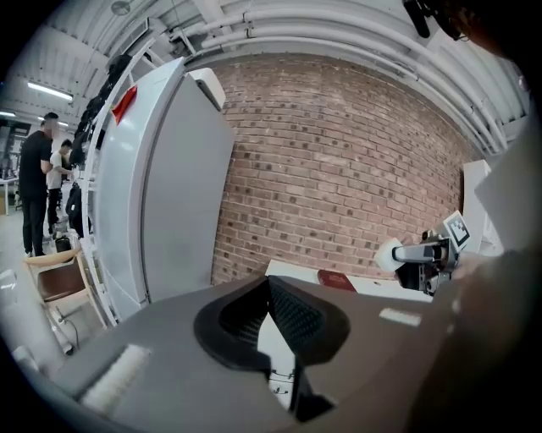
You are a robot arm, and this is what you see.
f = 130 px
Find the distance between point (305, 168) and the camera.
75.2 cm
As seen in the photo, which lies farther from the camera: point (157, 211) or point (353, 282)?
point (353, 282)
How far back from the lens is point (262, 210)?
81.2 cm
